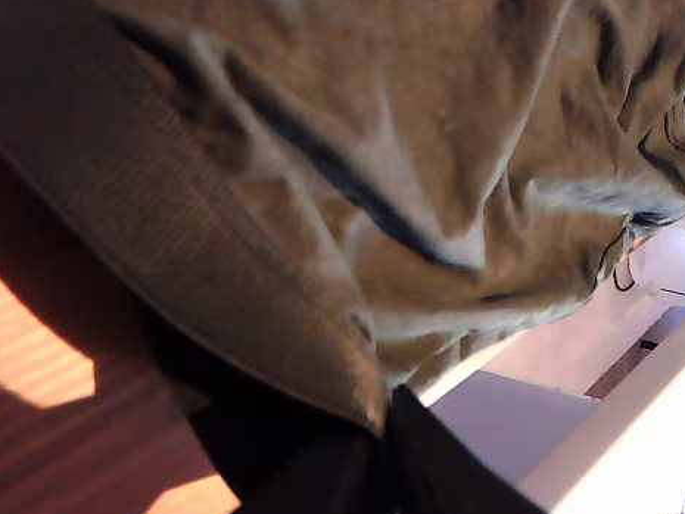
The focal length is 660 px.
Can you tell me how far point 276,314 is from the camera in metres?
0.124

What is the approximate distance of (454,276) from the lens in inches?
7.62

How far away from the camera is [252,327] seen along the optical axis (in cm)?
12.3

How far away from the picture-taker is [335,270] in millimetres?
155

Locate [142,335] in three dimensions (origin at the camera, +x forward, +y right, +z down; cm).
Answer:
(13.3, -4.0, 1.6)

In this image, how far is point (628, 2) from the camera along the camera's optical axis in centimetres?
22.7

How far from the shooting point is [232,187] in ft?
0.405

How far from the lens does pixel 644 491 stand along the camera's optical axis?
312mm

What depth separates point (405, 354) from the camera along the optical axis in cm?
18.5

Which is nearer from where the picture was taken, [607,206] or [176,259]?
[176,259]

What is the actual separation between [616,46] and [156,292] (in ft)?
0.598

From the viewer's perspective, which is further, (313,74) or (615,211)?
(615,211)

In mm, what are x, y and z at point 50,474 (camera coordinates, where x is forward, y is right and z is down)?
(129, -56, 42)

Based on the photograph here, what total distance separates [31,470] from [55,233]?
4.5 cm

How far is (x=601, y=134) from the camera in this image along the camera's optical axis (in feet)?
0.739

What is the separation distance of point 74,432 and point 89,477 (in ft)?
0.037

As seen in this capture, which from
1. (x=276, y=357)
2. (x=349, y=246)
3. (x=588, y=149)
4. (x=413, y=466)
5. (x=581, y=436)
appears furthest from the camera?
(x=581, y=436)

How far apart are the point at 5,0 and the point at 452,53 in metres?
0.108

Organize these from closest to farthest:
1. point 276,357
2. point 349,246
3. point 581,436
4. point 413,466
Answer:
point 413,466
point 276,357
point 349,246
point 581,436

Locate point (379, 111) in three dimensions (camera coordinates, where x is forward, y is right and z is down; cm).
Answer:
(15.8, 0.9, -3.5)

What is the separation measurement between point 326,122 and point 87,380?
0.235 ft

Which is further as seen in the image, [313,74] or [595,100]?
[595,100]
